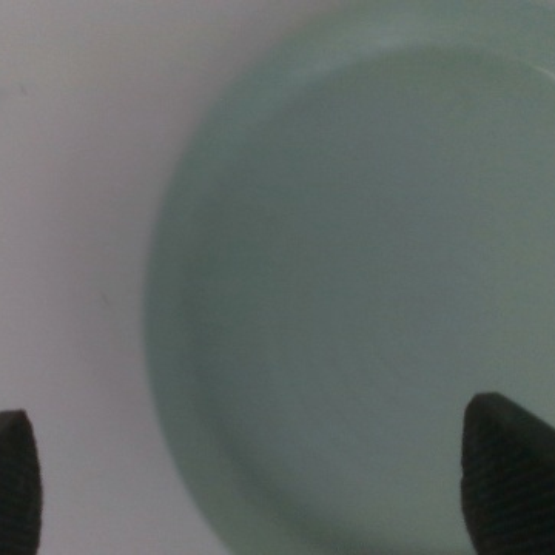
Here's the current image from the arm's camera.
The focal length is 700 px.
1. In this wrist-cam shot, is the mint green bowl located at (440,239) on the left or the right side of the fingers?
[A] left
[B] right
[B]
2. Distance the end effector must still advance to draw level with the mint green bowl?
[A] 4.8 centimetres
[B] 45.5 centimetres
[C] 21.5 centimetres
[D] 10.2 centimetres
[D]
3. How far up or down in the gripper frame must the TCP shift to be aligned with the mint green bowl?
0.3 centimetres up
